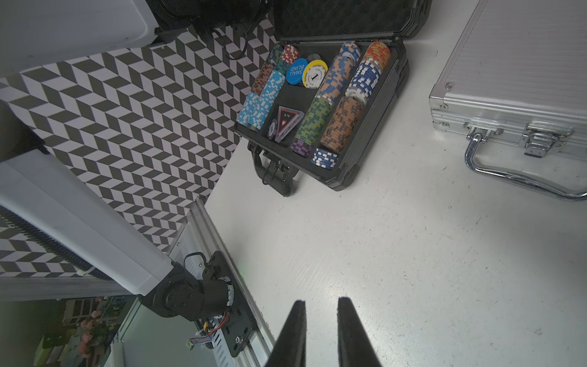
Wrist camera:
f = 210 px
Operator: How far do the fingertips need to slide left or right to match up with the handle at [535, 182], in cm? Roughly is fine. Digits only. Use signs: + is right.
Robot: 22
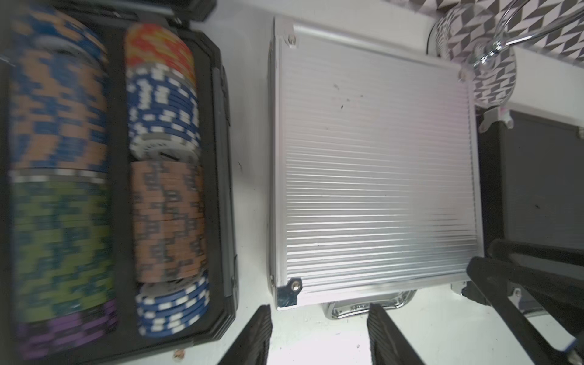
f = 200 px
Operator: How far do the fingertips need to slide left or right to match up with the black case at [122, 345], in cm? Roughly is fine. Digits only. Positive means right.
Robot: -11
